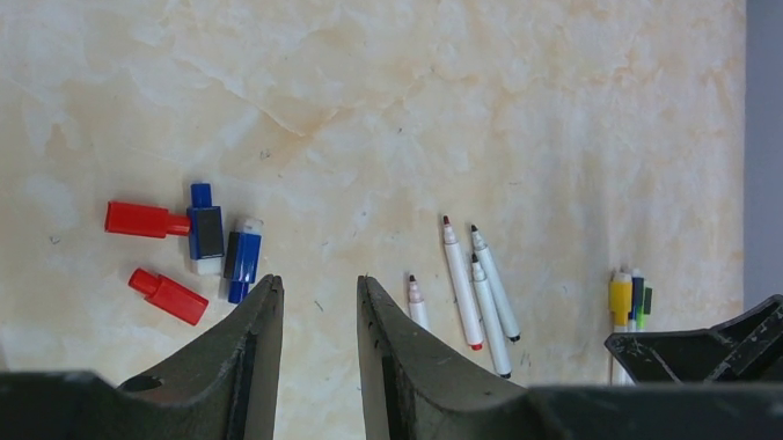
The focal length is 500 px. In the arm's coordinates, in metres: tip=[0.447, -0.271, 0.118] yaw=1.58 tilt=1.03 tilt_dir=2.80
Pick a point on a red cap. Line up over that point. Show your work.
Red cap: at (161, 291)
Spot straight below the gripper: (215, 277)
Gap right in the image ≈ -0.026 m
Gap up in the image ≈ -0.005 m
Image right, in the arm's axes = (cos(yaw), sin(yaw)) = (cos(1.58), sin(1.58)) = (-0.009, 1.000)
Image up, in the arm's axes = (-sin(yaw), cos(yaw)) = (-1.000, -0.009)
Move = gap right * image right + gap up * image up = -0.026 * (-0.009, 1.000) + (-0.005) * (-1.000, -0.009) = (0.005, -0.026) m
Goal = tip + move = (0.447, -0.271) + (0.005, -0.026) = (0.452, -0.297) m
Distance to move = sqrt(0.005^2 + (-0.026)^2) = 0.026 m
Already lined up (within 0.02 m)? 0.026 >= 0.02, so no
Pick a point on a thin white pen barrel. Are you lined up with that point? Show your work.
Thin white pen barrel: at (485, 300)
Spot straight below the gripper: (215, 277)
Gap right in the image ≈ 0.178 m
Gap up in the image ≈ -0.019 m
Image right, in the arm's axes = (cos(yaw), sin(yaw)) = (cos(1.58), sin(1.58)) = (-0.009, 1.000)
Image up, in the arm's axes = (-sin(yaw), cos(yaw)) = (-1.000, -0.009)
Move = gap right * image right + gap up * image up = 0.178 * (-0.009, 1.000) + (-0.019) * (-1.000, -0.009) = (0.017, 0.178) m
Goal = tip + move = (0.447, -0.271) + (0.017, 0.178) = (0.464, -0.093) m
Distance to move = sqrt(0.017^2 + 0.178^2) = 0.179 m
Lined up (within 0.02 m)? 0.179 >= 0.02, so no
